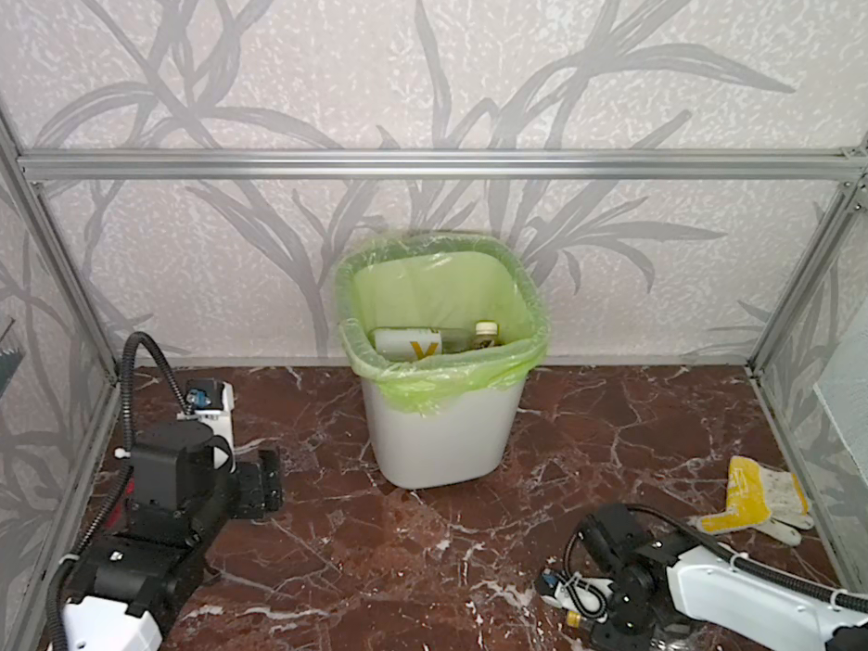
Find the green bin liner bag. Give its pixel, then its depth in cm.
(453, 284), 100.8 cm
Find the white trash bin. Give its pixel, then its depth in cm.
(408, 449), 97.7 cm
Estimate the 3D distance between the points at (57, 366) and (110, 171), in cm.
33.7
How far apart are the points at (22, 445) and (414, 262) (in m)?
0.64
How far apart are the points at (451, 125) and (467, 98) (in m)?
0.04
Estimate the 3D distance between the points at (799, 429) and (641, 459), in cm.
31.2
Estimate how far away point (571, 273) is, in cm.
115.1
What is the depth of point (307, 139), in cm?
96.9
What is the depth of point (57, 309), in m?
1.12
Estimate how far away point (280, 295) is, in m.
1.17
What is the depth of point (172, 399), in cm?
119.5
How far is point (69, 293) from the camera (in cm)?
111.5
